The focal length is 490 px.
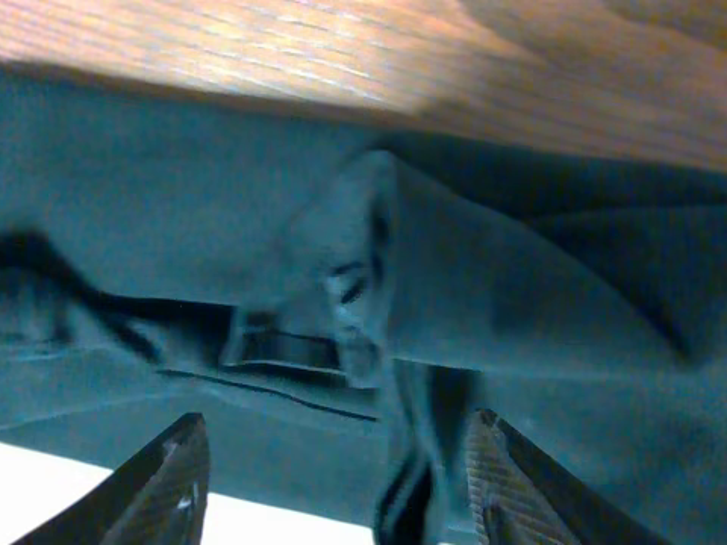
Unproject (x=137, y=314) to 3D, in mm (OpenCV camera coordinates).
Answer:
(-79, 15, 167)

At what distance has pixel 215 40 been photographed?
0.168 m

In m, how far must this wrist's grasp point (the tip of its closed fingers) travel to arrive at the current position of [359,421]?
0.088

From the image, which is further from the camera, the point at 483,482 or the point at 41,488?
the point at 41,488

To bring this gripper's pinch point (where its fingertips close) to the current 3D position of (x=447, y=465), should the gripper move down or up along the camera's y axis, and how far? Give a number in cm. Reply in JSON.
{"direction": "down", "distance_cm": 3.4}

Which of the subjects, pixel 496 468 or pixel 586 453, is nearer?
pixel 496 468

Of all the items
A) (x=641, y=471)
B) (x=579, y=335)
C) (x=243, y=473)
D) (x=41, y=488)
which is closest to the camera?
(x=579, y=335)

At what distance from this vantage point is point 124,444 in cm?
20.2

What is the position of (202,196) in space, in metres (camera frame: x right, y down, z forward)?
(-0.055, -0.026, 0.164)

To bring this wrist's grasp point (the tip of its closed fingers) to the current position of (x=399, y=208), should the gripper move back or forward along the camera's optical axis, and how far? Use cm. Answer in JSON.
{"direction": "forward", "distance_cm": 5.1}

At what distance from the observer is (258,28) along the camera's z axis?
16.6 cm

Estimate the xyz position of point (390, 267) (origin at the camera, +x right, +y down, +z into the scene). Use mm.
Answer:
(8, -2, 145)

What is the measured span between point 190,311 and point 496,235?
0.349 ft

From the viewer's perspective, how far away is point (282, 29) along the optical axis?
165 mm

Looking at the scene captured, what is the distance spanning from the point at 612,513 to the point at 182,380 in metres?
0.147

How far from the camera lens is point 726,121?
16.2 centimetres

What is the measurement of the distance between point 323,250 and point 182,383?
71 mm

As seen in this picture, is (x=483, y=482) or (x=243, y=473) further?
(x=243, y=473)

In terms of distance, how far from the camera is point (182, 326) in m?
0.169

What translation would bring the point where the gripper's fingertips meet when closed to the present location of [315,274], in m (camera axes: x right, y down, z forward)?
(-0.010, -0.034, 0.067)

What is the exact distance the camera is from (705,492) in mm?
179

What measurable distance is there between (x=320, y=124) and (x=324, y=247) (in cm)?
4.5

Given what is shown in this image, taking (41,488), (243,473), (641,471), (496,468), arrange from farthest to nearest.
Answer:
(41,488) > (243,473) > (641,471) > (496,468)

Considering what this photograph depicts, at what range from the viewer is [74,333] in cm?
16.3

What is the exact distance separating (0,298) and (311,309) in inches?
4.12

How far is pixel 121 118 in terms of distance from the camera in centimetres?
16.7

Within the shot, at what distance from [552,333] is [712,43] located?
104 mm
